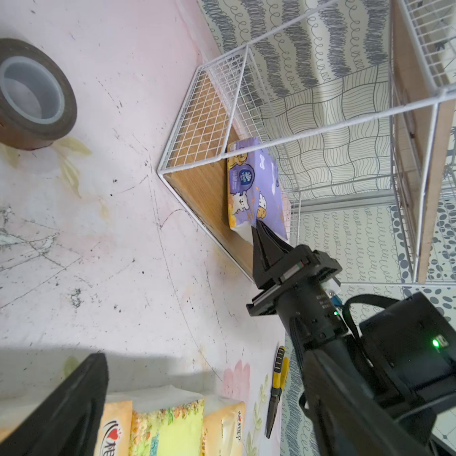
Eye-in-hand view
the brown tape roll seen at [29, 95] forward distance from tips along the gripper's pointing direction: 13 cm
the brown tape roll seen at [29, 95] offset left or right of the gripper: Left 12 cm
